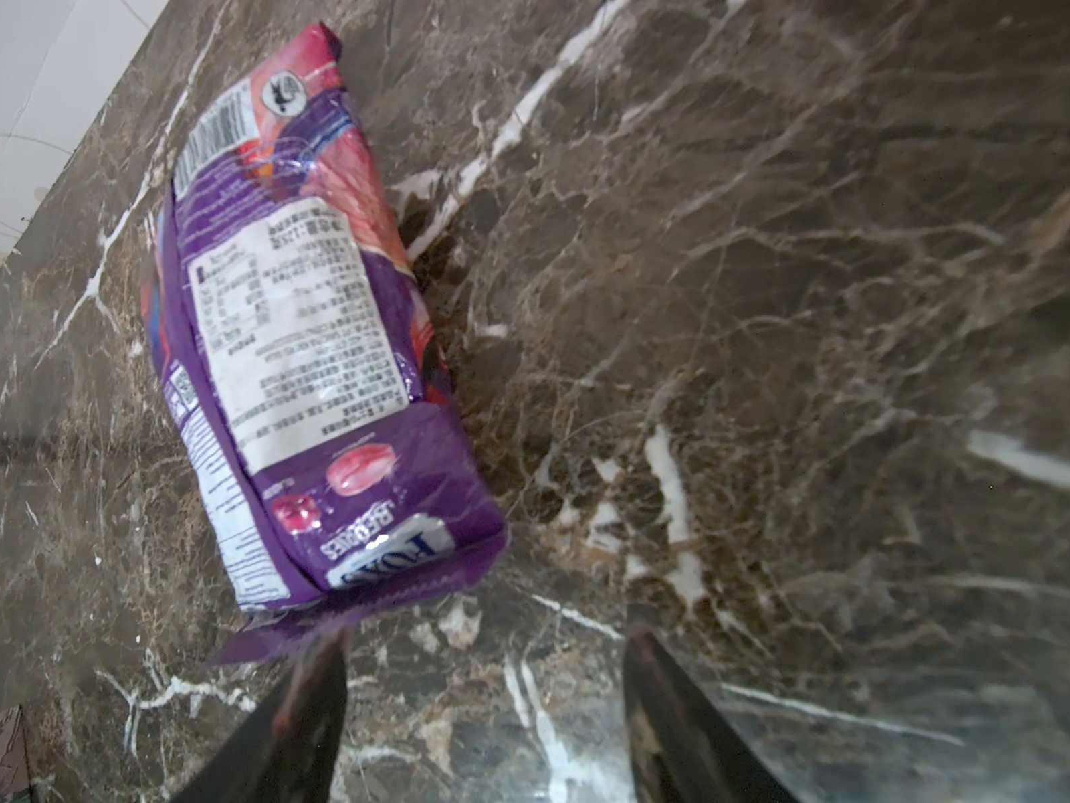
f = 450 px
Input: Can you tell how far the glossy purple packet is from the camera (inches)?
Output: 4.4
Input: How long is the glossy purple packet, as best you can tell (inches)?
Output: 5.4
